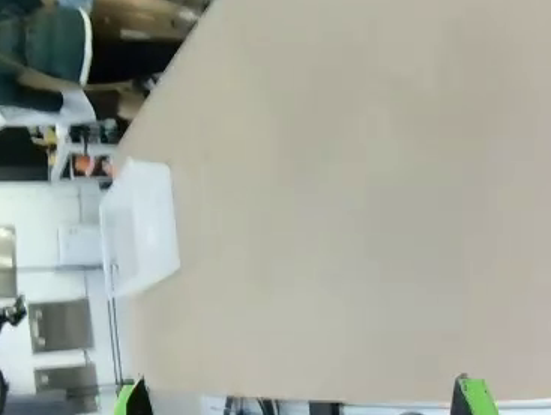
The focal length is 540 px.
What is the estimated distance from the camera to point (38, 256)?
13.715ft

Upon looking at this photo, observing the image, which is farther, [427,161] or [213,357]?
[213,357]

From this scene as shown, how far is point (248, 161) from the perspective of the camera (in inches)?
27.83

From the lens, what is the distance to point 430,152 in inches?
17.07

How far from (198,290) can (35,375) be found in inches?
147.27

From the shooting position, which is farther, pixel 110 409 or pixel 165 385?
pixel 110 409

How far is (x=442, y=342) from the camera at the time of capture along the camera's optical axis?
419 millimetres

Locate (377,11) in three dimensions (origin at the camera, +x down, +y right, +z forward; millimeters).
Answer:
(-187, 96, 487)

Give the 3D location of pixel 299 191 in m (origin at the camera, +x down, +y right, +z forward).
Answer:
(-0.018, 0.027, 0.602)

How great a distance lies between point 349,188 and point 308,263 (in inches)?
4.13

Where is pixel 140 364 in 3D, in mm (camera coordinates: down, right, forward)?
(353, -309, 1172)

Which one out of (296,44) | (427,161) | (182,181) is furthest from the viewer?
(182,181)

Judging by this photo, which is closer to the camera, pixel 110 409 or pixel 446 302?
pixel 446 302

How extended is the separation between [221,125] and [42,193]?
400.9 centimetres

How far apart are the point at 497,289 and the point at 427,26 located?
0.226 m

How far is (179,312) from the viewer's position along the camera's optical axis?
3.080 feet

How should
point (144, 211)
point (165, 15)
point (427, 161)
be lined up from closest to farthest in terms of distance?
1. point (427, 161)
2. point (144, 211)
3. point (165, 15)

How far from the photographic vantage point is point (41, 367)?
394.3cm

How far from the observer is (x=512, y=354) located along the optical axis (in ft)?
1.177

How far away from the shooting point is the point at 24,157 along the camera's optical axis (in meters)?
4.335

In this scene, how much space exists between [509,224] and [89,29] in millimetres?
2129

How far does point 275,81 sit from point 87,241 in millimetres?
3991

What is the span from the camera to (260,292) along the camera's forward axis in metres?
0.679
